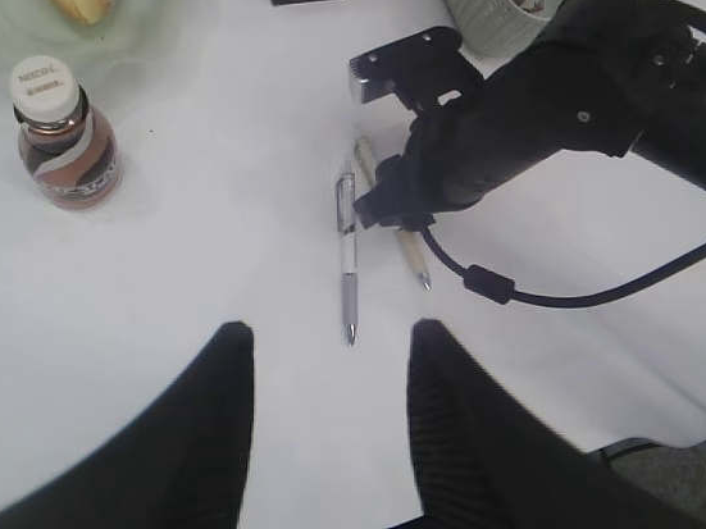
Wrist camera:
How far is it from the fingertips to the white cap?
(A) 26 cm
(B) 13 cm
(A) 26 cm
